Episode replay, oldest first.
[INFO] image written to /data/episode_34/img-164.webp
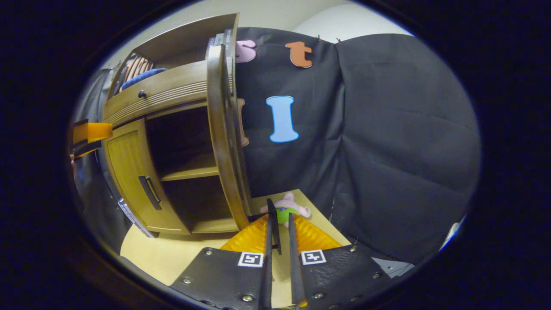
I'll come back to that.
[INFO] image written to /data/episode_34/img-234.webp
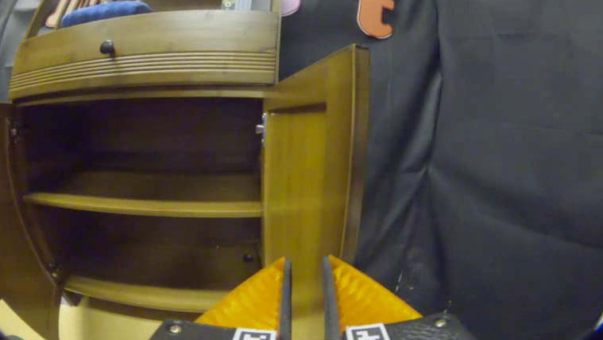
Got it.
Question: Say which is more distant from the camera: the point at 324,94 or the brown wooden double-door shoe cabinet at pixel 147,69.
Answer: brown wooden double-door shoe cabinet at pixel 147,69

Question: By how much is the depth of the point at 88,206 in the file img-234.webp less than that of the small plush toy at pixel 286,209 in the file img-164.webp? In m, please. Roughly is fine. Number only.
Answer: 0.24

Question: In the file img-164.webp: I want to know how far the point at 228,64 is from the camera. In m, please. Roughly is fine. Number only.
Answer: 0.29

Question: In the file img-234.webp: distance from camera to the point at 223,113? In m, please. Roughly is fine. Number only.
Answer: 0.69

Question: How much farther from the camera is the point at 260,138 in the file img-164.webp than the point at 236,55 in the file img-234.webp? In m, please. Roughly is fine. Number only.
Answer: 0.47

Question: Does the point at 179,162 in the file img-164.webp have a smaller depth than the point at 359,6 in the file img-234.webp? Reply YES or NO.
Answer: YES.

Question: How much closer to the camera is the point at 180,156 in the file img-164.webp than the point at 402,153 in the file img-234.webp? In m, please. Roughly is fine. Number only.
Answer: 0.38

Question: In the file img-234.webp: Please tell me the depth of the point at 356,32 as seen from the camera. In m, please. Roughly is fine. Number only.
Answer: 0.83

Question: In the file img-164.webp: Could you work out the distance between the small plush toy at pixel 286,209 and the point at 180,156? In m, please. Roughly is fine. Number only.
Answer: 0.61

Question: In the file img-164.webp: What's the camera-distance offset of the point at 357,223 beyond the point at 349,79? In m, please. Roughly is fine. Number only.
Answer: 0.18

